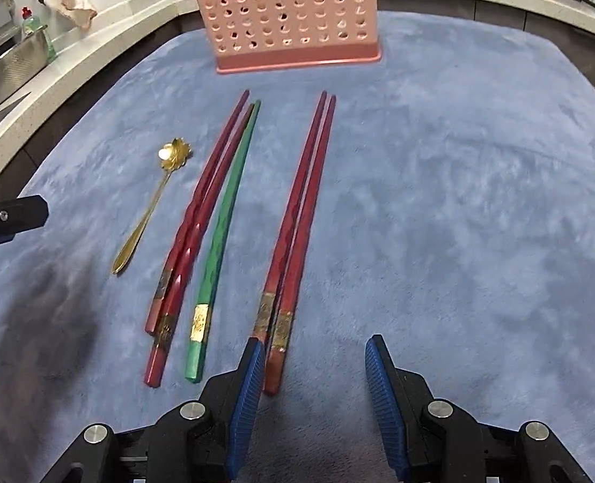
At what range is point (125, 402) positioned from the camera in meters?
0.143

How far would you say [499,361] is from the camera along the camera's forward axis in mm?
124

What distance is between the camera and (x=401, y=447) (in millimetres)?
66

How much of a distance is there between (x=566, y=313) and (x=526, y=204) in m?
0.076

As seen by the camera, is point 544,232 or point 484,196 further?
point 484,196

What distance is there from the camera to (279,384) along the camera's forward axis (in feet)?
0.452

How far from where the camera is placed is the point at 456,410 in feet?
0.233

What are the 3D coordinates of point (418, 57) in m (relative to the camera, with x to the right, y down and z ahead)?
(0.127, -0.203, 0.305)

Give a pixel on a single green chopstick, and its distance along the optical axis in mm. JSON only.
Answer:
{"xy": [223, 235], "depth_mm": 192}

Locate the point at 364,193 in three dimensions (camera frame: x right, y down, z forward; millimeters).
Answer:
(40, -29, 197)

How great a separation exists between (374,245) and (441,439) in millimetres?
118

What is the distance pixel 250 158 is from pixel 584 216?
23.9 cm

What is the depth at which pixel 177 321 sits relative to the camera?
0.167 metres

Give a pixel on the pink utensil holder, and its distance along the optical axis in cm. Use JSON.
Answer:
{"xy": [290, 7], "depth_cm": 26.6}

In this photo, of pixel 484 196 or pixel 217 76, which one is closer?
pixel 484 196

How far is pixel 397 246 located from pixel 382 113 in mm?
130

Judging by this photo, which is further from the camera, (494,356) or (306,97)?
(306,97)

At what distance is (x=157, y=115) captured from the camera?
1.033 feet

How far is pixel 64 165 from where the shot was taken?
1.013 ft
